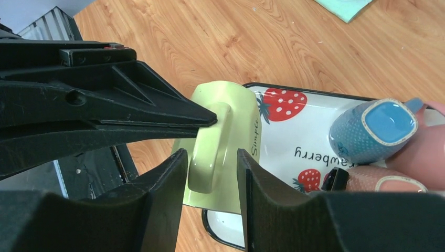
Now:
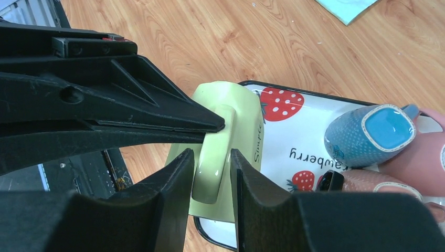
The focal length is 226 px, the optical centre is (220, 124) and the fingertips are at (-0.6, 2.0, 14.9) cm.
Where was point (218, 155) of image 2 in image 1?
[211, 148]
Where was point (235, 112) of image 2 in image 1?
[231, 108]
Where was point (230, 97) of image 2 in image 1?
[225, 95]
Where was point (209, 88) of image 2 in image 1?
[206, 88]
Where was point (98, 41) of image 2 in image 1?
[99, 50]
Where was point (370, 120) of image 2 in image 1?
[370, 115]
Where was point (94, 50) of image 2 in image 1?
[96, 58]
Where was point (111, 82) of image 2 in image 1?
[113, 86]
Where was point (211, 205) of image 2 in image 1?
[207, 195]
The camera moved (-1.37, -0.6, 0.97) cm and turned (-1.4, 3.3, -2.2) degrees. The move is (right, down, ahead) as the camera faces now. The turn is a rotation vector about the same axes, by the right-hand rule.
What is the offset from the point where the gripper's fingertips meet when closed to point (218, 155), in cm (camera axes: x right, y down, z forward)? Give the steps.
In image 1: (211, 148)
Lens distortion: small
With the camera's turn undone = (211, 148) rotated by (1.4, -3.3, 2.2) degrees = (197, 142)
Disparity in x = 197 - 218 = -21 px
Pixels from centre = 197 - 220 = -23 px
Depth = (focal length * move right - pixels from centre * move ahead) / disparity = (226 * (-1.37) - (-23) * 0.97) / (-21) = (-309.62 - (-22.31)) / (-21) = -287.31 / (-21) = 13.7 cm
Right of the camera = (x - centre x) * depth / focal length = (218 - 220) * 13.7 / 226 = -0.1 cm
Down from the camera = (y - centre y) * depth / focal length = (155 - 124) * 13.7 / 226 = 1.9 cm
From the fingertips = (right, down, depth) - fingertips = (-0.1, 1.9, 13.7) - (-0.6, 2.0, 14.9) = (0.5, -0.1, -1.2) cm
Between the fingers? yes
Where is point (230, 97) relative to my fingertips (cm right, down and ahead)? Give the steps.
In image 1: (225, 95)
Lens distortion: small
With the camera's turn undone = (225, 95) rotated by (1.4, -3.3, 2.2) degrees = (213, 89)
Disparity in x = 213 - 230 = -17 px
Pixels from centre = 213 - 220 = -7 px
Depth = (focal length * move right - pixels from centre * move ahead) / disparity = (226 * (-1.37) - (-7) * 0.97) / (-17) = (-309.62 - (-6.79)) / (-17) = -302.83 / (-17) = 17.8 cm
Right of the camera = (x - centre x) * depth / focal length = (230 - 220) * 17.8 / 226 = 0.8 cm
Down from the camera = (y - centre y) * depth / focal length = (97 - 124) * 17.8 / 226 = -2.1 cm
From the fingertips = (right, down, depth) - fingertips = (0.8, -2.1, 17.8) - (-0.6, 2.0, 14.9) = (1.4, -4.1, 2.9) cm
Between the fingers? no
